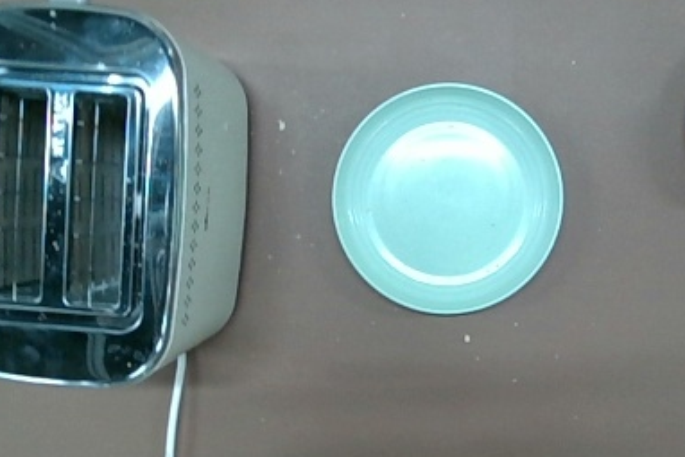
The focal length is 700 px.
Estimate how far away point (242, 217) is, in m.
0.61
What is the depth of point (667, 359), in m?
0.63
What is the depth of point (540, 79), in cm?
61.6
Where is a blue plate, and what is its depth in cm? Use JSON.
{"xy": [449, 178], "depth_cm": 61.8}
